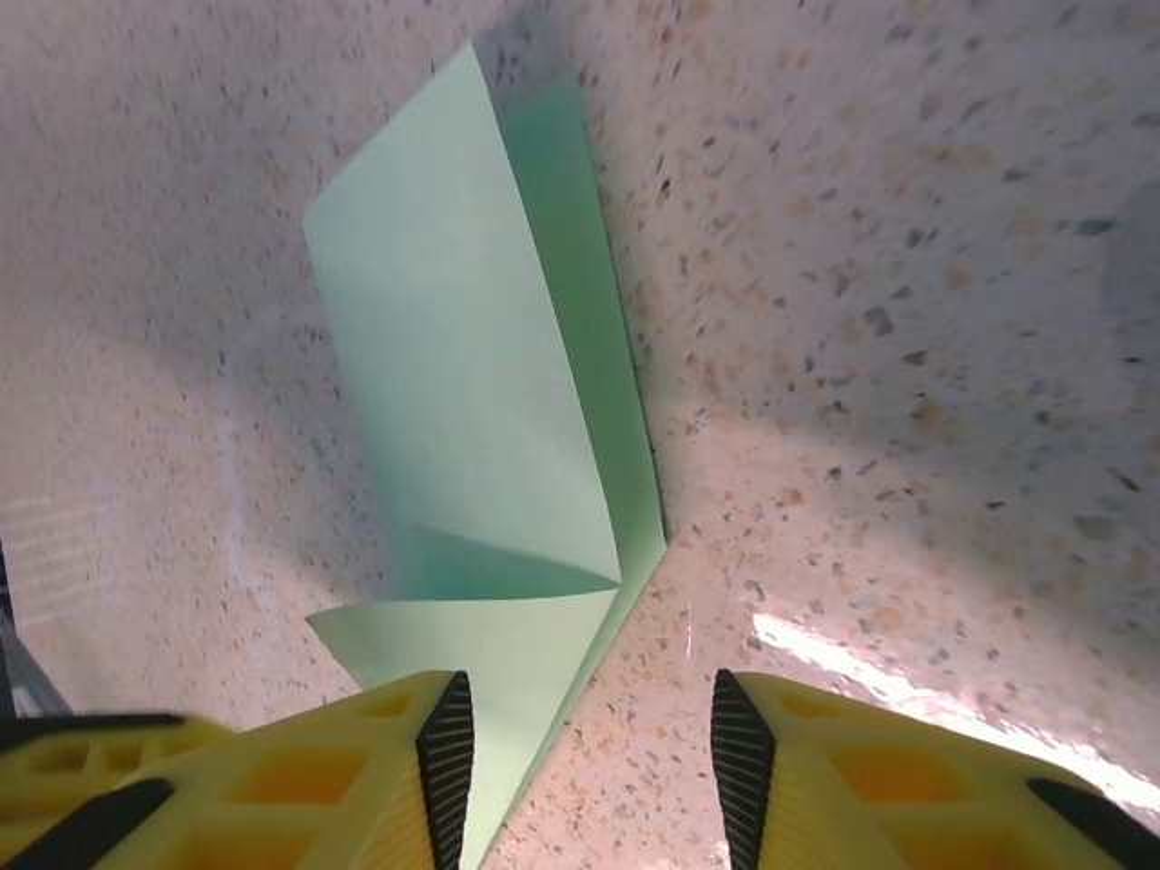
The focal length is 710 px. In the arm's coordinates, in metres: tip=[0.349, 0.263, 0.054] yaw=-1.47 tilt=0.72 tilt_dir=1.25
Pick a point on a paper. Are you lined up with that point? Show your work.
Paper: pixel (457, 243)
Spot straight below the gripper: (755, 592)
Error right in the picture ~ -0.072 m
Error up in the picture ~ 0.067 m
Picture right, in the arm's axes = (cos(yaw), sin(yaw)) = (cos(-1.47), sin(-1.47)) = (0.101, -0.995)
Picture up, in the arm's axes = (-sin(yaw), cos(yaw)) = (0.995, 0.101)
Move = error right * picture right + error up * picture up = -0.072 * (0.101, -0.995) + 0.067 * (0.995, 0.101) = (0.059, 0.078) m
Target = tip + move = (0.349, 0.263) + (0.059, 0.078) = (0.408, 0.341) m
Distance to move = sqrt(0.059**2 + 0.078**2) = 0.098 m
Lined up (within 0.02 m)? 0.098 >= 0.02, so no
